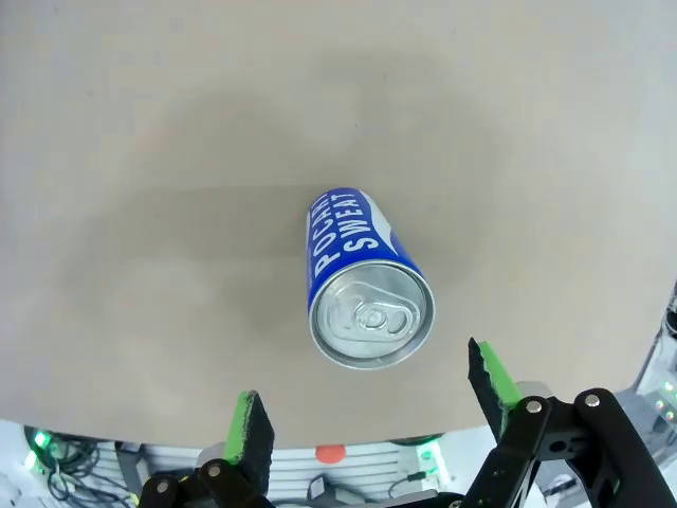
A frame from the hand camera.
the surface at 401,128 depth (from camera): 24.7 centimeters
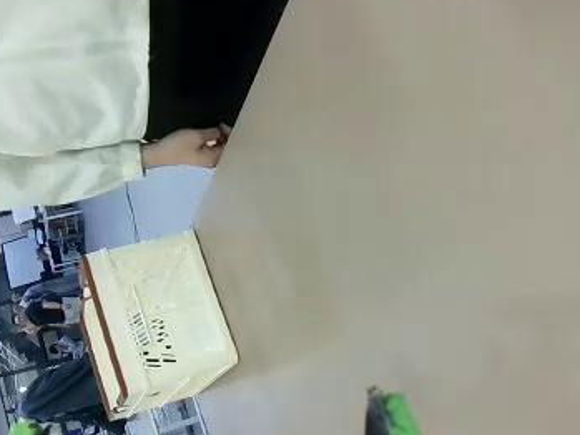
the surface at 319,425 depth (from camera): 75.1 centimeters
